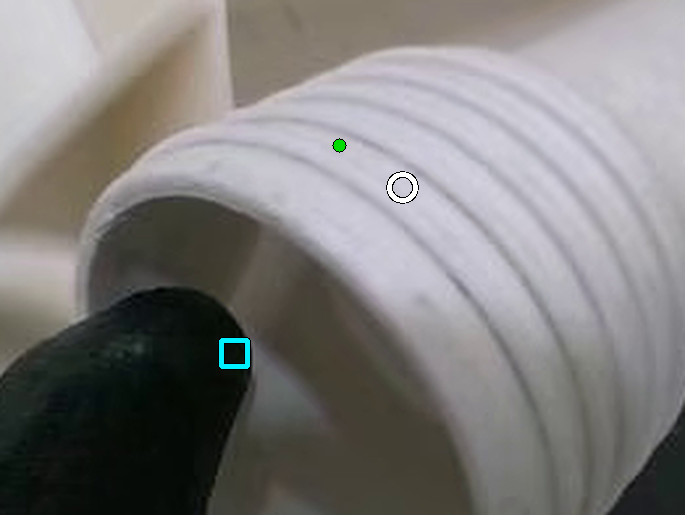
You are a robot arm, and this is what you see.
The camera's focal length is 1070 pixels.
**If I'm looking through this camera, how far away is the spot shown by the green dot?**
8.9 centimetres.

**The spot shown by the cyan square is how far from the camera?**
9.5 centimetres.

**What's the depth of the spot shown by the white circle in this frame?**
8.6 centimetres.

